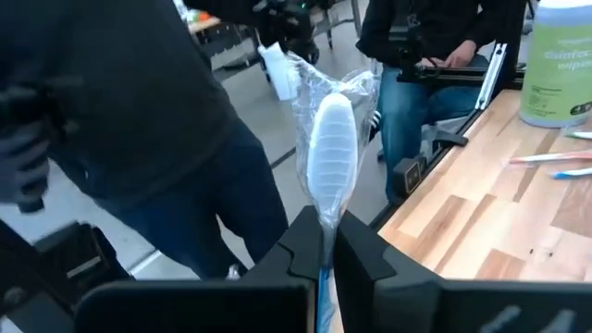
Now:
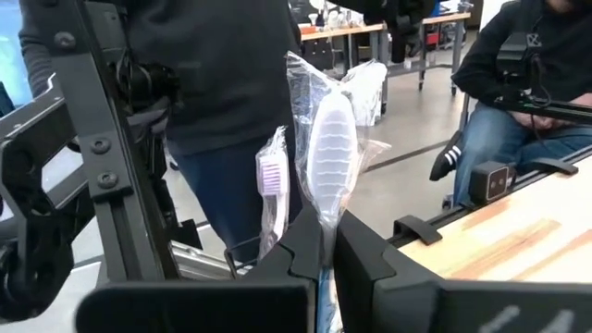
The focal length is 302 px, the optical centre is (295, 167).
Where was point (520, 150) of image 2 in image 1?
[427, 101]
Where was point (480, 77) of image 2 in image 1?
[379, 44]
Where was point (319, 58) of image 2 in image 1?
[226, 41]
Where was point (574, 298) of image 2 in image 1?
on the gripper
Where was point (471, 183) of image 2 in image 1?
[393, 182]
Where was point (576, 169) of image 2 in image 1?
[466, 140]
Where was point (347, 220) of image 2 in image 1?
on the gripper
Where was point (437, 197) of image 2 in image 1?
[370, 157]
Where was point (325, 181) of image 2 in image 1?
moved
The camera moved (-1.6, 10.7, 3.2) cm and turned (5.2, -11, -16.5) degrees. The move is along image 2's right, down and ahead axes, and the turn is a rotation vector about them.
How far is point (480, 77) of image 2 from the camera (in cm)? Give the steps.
In image 1: (379, 44)
Lens distortion: small
With the camera's turn undone = (379, 44) rotated by (-5.2, 11, 16.5) degrees = (472, 104)
Disparity in y = 104 − 77 = 27 px
Pixels from centre = 104 − 167 = -63 px
Depth = (focal length × move down − pixels from centre × move ahead) ÷ disparity = (302 × 10.7 − (-63) × 3.2) ÷ 27 = (3231.4 − (-201.6)) ÷ 27 = 3433 ÷ 27 = 127.1 cm
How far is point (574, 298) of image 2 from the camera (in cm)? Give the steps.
In image 1: it moves with the camera, so can't triangulate
Depth ≈ 3.5 cm
